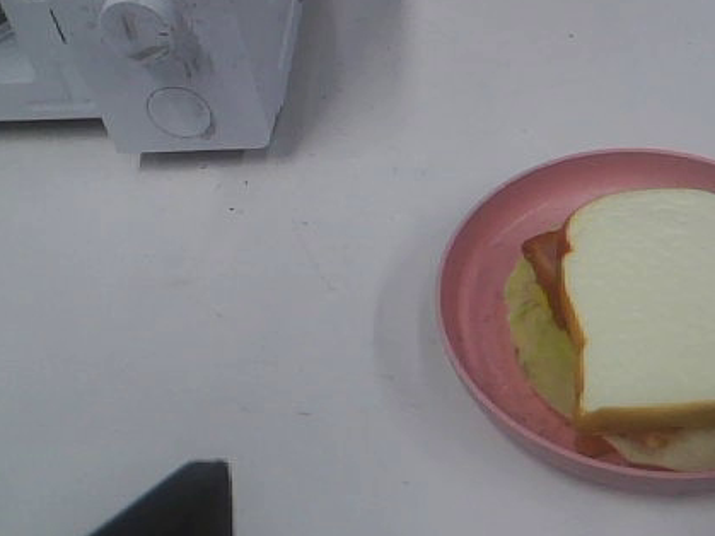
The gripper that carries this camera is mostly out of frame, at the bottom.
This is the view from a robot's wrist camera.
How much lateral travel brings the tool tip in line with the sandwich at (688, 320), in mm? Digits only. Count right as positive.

99

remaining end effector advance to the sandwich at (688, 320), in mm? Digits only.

254

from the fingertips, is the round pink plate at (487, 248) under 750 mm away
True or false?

true

